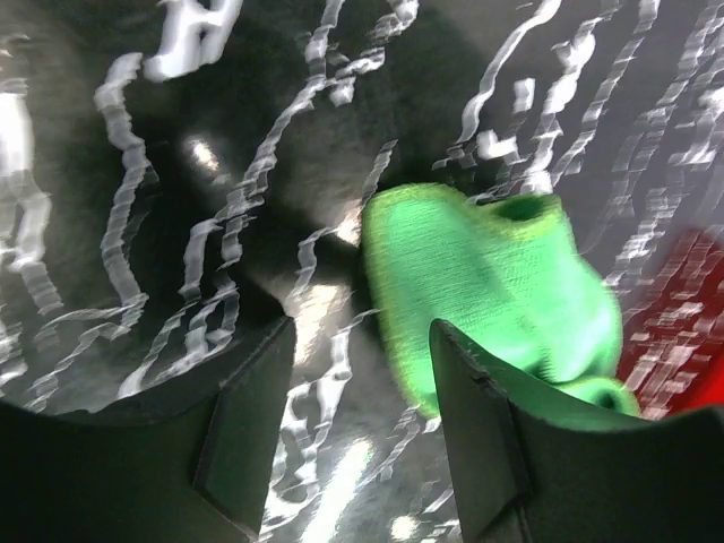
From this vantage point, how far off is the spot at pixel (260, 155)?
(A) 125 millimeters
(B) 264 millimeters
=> (A) 125 millimeters
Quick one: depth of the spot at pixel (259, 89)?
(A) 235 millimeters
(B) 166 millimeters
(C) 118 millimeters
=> (C) 118 millimeters
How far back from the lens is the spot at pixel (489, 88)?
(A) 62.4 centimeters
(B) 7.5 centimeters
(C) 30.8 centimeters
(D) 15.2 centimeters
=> (D) 15.2 centimeters
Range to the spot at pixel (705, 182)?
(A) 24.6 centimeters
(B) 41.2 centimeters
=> (A) 24.6 centimeters
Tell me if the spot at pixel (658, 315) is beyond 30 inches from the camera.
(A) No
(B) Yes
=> (A) No
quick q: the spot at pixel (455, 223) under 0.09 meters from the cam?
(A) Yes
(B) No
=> (B) No
